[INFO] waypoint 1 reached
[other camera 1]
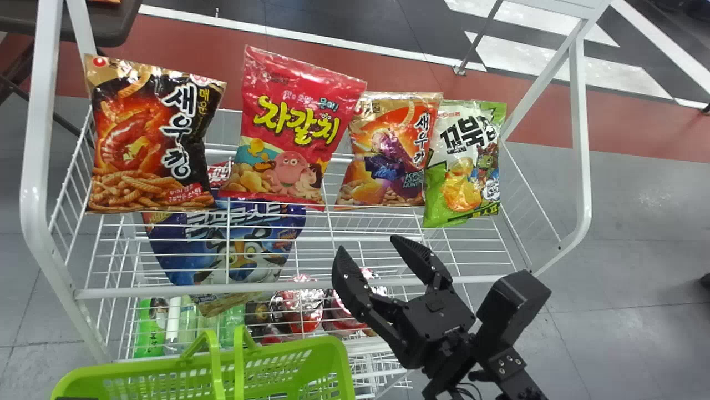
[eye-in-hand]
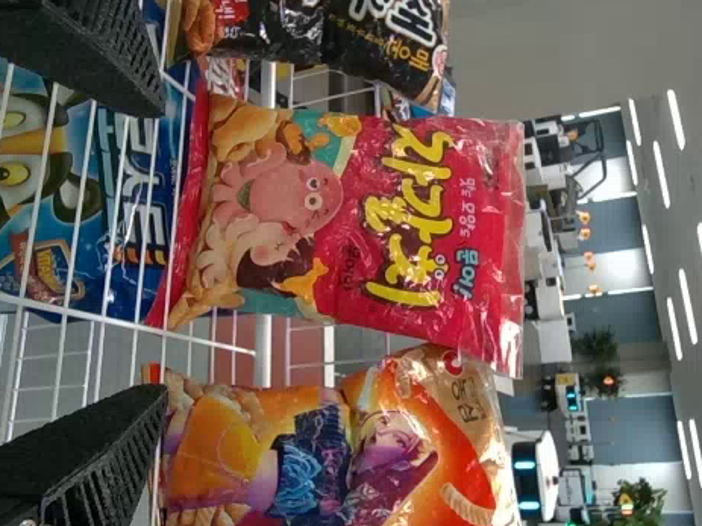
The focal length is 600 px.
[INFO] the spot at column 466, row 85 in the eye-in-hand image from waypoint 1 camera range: 213.1 cm
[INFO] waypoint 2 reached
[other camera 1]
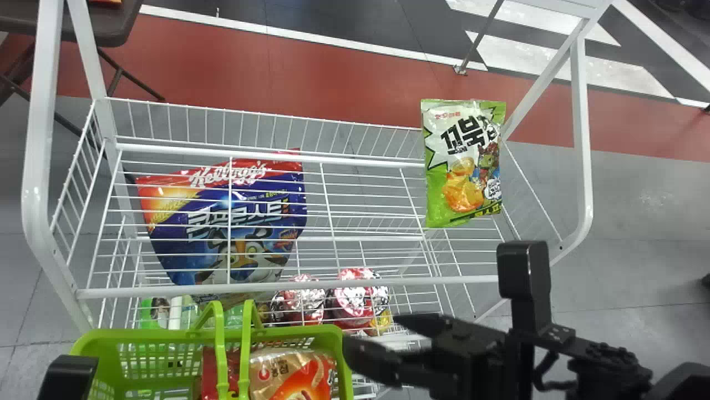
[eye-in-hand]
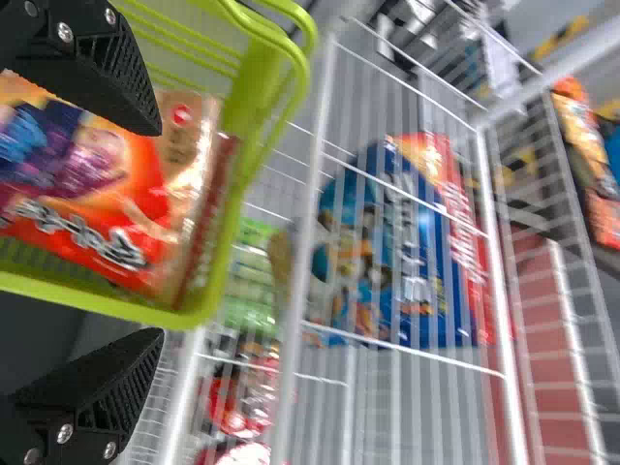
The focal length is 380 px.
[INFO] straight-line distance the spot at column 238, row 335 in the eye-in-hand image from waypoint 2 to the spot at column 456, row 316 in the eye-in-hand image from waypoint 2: 48.1 cm
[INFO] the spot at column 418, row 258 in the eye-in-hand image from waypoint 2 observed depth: 43.8 cm
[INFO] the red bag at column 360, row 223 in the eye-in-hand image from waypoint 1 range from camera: 35.1 cm
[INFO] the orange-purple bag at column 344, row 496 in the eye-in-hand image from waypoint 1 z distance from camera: 30.4 cm
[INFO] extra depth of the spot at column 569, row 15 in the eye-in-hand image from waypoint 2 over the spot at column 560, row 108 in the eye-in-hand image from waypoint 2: 78.3 cm
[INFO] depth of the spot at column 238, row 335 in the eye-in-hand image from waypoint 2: 77.0 cm
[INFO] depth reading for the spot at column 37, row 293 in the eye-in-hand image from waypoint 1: 41.1 cm
